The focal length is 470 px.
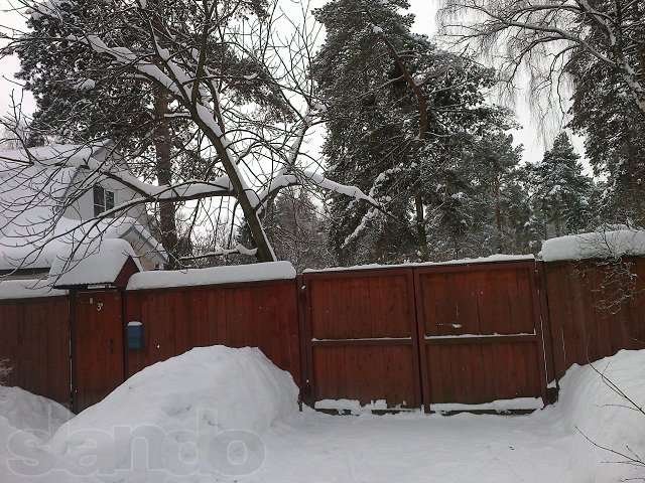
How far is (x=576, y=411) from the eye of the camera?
15.2 feet

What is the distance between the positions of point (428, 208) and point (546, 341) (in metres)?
9.21

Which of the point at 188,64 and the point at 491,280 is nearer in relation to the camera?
the point at 491,280

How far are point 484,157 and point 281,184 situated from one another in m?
8.71

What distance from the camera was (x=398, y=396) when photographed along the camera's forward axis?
19.5 ft

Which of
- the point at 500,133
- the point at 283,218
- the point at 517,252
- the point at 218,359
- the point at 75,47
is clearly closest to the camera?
the point at 218,359

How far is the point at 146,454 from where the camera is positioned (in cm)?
362

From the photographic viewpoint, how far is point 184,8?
28.1 ft

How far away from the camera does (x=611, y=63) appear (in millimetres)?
7215

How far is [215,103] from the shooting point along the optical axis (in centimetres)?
834

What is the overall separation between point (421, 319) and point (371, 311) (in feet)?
2.15

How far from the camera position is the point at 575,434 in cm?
430

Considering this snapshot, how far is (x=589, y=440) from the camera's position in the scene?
11.5 feet

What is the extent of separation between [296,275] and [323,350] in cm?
108

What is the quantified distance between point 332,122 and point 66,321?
5846 millimetres

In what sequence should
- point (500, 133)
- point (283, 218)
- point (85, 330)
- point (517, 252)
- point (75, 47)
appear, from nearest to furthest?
1. point (85, 330)
2. point (75, 47)
3. point (283, 218)
4. point (500, 133)
5. point (517, 252)

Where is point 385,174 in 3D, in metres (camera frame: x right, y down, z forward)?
(1.85, -1.97, 13.72)

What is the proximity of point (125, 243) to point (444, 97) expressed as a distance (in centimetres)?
1031

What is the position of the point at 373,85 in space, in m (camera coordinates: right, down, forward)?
(1.40, -4.30, 12.78)

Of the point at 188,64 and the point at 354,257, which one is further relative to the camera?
the point at 354,257

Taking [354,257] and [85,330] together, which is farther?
[354,257]

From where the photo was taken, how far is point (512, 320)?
580 cm

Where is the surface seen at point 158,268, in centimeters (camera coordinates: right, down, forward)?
(-581, 95, 1652)
